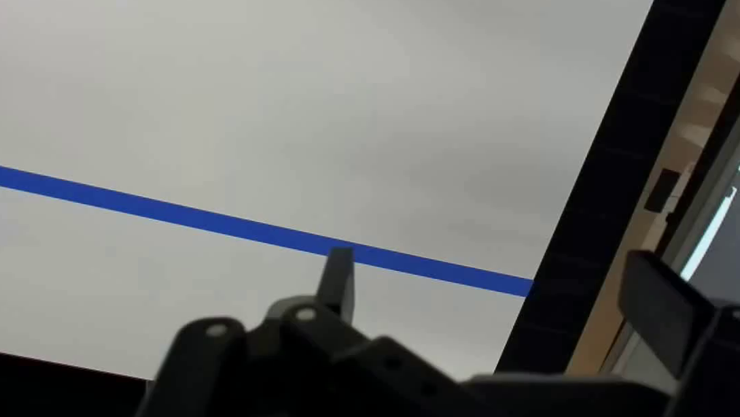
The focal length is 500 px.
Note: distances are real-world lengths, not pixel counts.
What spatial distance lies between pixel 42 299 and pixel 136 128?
267 mm

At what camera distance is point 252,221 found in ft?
1.73

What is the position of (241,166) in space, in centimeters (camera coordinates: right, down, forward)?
(-12.6, -4.2, 49.8)

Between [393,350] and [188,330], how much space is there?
0.05 metres

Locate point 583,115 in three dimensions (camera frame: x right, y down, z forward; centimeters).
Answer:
(19.4, -8.5, 44.6)

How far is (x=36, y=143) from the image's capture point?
0.50m

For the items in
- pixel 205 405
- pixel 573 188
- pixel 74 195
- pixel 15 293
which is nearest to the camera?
pixel 205 405

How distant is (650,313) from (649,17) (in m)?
0.36

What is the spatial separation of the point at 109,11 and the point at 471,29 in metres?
0.31

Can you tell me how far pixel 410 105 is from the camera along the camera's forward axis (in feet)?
1.49

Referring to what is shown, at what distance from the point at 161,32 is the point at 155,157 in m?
0.12

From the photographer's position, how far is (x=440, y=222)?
1.677 feet

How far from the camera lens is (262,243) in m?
0.54

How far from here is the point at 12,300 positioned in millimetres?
604

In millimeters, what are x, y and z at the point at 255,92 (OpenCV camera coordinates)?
(-104, -107, 462)

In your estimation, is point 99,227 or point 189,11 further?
point 99,227

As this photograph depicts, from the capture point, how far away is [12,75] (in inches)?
18.63

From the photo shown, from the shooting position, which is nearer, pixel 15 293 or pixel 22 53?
pixel 22 53

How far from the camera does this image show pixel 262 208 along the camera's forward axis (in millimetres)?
518

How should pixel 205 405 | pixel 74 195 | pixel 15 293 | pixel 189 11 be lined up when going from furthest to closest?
1. pixel 15 293
2. pixel 74 195
3. pixel 189 11
4. pixel 205 405

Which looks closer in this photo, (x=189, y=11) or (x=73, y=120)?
(x=189, y=11)

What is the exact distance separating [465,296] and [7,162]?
0.49 m

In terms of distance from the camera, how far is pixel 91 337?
0.62 meters
